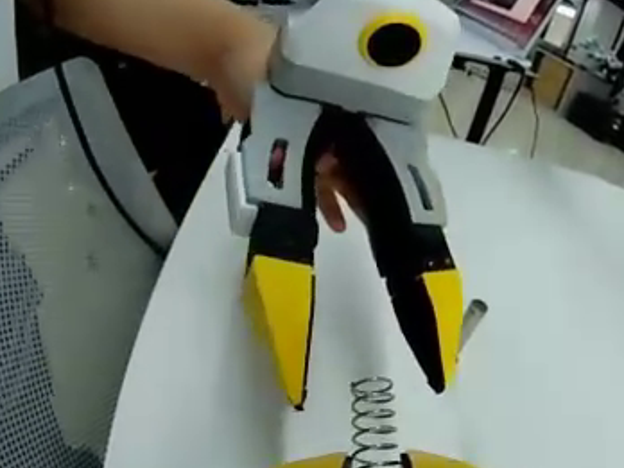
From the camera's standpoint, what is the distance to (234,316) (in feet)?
0.840

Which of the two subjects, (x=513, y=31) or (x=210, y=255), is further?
(x=513, y=31)

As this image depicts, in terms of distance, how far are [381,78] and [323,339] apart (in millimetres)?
168

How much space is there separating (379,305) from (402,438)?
106mm

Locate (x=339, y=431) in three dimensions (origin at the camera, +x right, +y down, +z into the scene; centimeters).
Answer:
(1.4, 11.2, 19.6)

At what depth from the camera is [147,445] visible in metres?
0.176

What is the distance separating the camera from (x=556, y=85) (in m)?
3.923

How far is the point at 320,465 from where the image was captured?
0.296 feet

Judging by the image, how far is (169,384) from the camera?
210 millimetres

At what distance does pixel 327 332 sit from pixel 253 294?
0.137m

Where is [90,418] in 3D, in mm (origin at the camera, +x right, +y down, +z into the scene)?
(-147, 109, 192)

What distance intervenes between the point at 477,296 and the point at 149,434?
267mm

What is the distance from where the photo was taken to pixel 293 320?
0.122m

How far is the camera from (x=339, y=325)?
0.258 m

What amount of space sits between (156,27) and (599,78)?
536.1 centimetres

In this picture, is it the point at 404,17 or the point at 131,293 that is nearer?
the point at 404,17

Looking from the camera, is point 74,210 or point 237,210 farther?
point 74,210

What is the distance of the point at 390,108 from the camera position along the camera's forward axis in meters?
0.172

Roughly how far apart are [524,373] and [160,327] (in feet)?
0.865

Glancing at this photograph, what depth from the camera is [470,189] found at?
1.450 feet

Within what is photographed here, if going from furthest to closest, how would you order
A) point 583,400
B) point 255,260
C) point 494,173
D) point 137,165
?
point 494,173 > point 137,165 > point 583,400 > point 255,260

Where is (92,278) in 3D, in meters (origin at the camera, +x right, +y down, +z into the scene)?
(-0.154, 0.025, 0.233)

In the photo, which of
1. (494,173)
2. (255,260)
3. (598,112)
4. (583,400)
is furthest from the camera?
(598,112)
